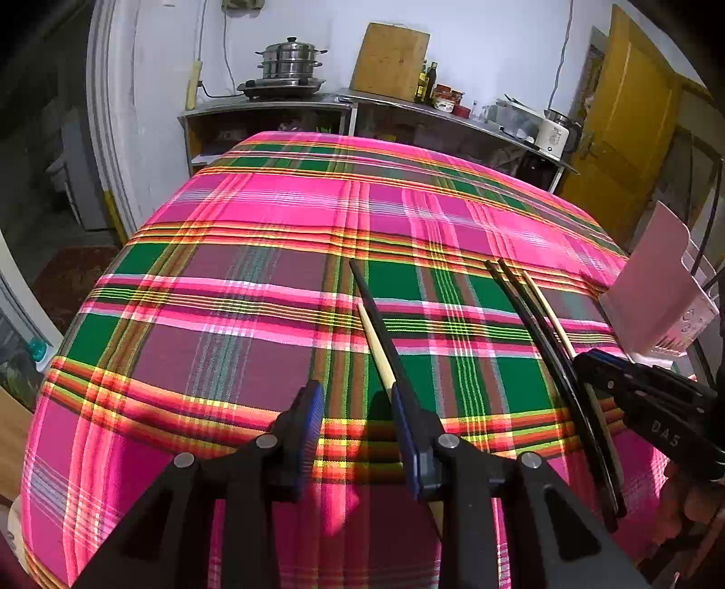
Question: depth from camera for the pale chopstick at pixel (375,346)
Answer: 14.8 cm.

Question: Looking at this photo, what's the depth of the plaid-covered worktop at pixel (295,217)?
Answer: 21.6 cm.

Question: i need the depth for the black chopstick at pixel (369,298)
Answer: 17.0 cm.

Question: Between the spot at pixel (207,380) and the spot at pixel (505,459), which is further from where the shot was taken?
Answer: The spot at pixel (207,380).

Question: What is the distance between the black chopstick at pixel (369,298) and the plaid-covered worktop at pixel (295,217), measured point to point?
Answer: 10.3 cm.

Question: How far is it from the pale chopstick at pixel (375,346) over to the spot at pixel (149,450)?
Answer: 12.9 cm.

